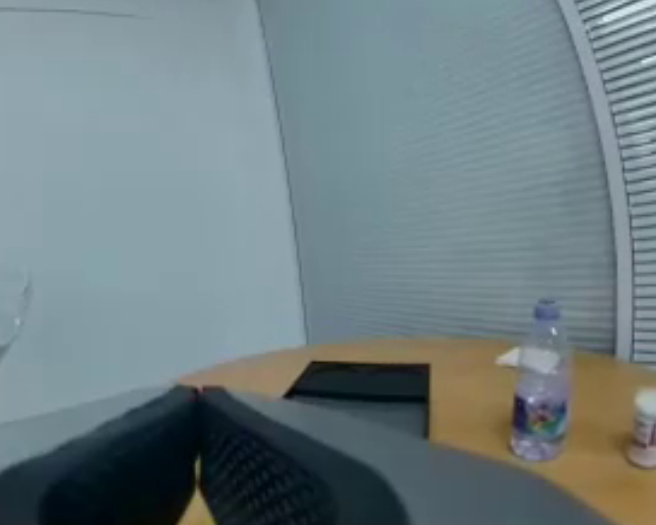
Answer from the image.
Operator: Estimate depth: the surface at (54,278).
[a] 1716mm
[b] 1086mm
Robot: [b]
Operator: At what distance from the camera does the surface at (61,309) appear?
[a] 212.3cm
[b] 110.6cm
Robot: [b]
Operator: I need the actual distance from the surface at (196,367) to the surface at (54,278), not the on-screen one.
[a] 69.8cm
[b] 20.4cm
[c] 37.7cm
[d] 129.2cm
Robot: [a]
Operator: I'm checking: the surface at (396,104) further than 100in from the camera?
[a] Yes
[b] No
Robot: [b]
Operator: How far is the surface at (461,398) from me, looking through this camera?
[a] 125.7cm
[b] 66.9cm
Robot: [b]
